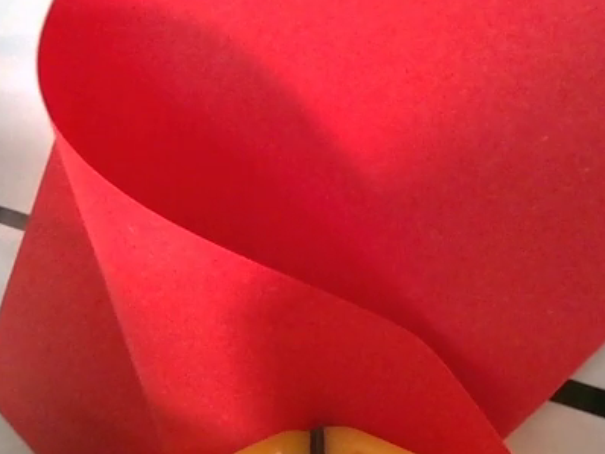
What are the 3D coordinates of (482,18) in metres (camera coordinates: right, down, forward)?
(0.022, -0.025, 0.074)

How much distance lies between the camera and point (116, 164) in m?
0.102

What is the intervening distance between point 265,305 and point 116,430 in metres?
0.053

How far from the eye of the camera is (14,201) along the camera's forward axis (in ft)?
0.415

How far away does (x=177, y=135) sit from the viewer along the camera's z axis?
0.316ft

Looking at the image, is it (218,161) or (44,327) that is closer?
(218,161)

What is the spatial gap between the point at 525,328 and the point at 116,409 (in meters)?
0.082

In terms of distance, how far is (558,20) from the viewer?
2.74 inches

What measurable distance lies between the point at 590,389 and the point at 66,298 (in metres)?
0.097

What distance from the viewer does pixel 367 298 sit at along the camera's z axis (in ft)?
0.286

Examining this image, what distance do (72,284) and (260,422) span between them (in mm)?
50

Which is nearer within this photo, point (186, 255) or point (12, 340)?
point (186, 255)

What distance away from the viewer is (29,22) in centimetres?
11.4

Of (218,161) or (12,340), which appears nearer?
(218,161)

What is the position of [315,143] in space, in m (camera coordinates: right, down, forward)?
(0.002, -0.012, 0.087)

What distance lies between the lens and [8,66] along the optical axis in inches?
4.71

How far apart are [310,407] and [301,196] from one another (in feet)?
0.105

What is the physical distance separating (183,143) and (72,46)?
0.027m

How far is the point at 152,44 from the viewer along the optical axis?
0.095 metres

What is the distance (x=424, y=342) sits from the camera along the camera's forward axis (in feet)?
0.275

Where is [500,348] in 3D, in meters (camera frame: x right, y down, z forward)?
(0.027, 0.016, 0.080)
